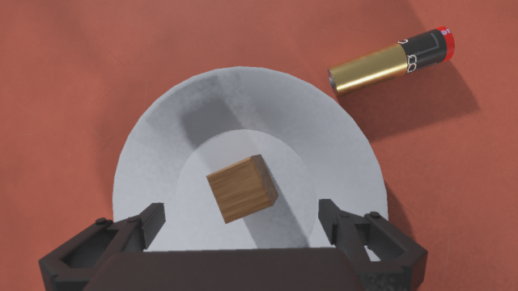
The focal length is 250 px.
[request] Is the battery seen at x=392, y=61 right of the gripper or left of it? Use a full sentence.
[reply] Compared with the jaws, the battery seen at x=392, y=61 is off to the right.
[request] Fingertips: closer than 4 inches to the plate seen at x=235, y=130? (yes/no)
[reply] Yes.
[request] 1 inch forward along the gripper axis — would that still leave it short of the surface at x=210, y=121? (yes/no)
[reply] Yes.
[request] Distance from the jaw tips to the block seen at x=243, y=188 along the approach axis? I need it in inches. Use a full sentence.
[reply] For the fingertips to be even with the block seen at x=243, y=188, the arm must advance 0.3 inches.
